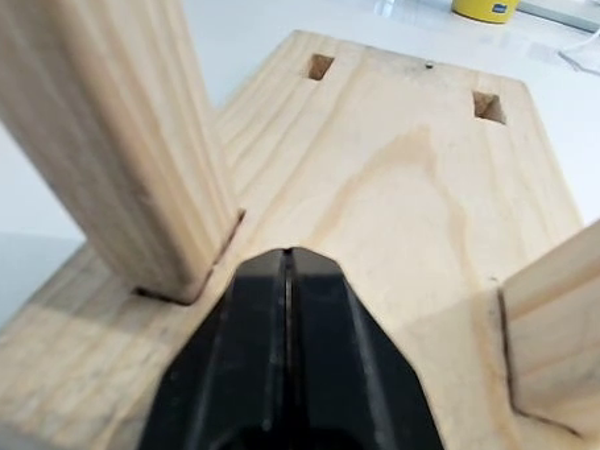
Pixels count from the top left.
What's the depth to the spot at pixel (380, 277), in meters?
0.109
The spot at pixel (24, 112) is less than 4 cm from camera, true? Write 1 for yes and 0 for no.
0
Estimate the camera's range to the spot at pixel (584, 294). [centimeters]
8.5
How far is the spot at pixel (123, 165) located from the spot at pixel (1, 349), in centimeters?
5.0
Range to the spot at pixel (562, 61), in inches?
15.3
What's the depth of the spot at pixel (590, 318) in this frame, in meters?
0.081
